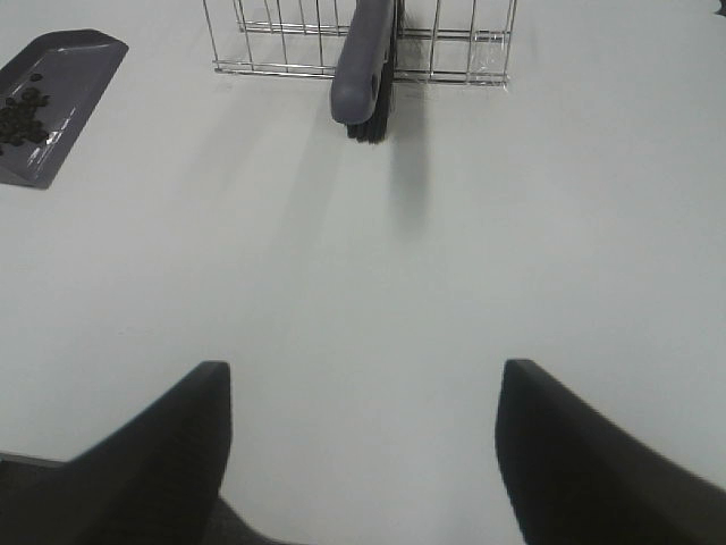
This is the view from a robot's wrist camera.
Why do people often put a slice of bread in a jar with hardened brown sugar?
To soften it with moisture

The point at column 20, row 117 and the point at column 335, row 231: which one is nearer to the camera?
point at column 335, row 231

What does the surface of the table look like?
It is plain, smooth and whitish, with soft shadows and reflections.

Which sits closer to the camera, the point at column 557, row 200 or the brush at column 365, row 63, in this frame?
brush at column 365, row 63

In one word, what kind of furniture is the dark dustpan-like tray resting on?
Table

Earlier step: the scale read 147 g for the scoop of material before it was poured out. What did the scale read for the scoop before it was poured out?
147 g

Quick one: depth of the point at column 85, row 379? [millimeters] Digits only.
380

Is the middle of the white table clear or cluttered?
Clear

